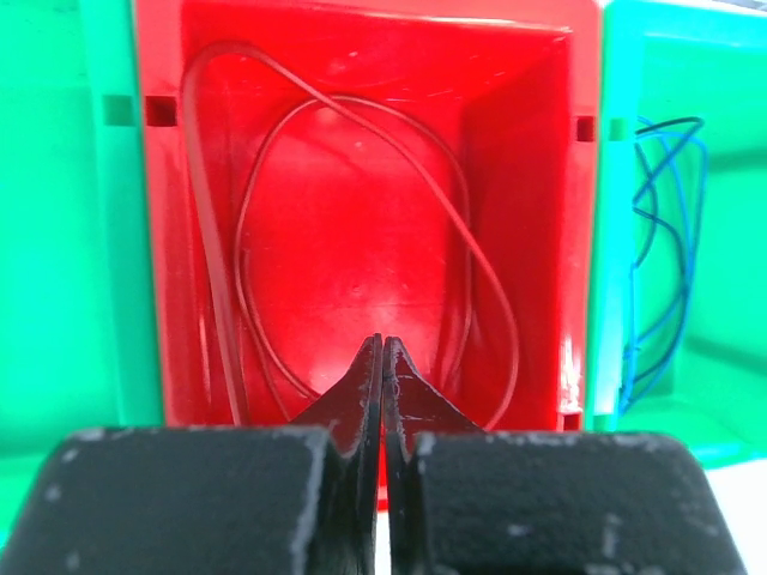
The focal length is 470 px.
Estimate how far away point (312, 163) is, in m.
0.187
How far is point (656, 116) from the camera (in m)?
0.211
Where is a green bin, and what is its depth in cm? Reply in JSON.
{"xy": [78, 334], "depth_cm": 17.8}
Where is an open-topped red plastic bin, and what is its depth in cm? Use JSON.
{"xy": [352, 252], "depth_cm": 19.7}
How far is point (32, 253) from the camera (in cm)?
17.1
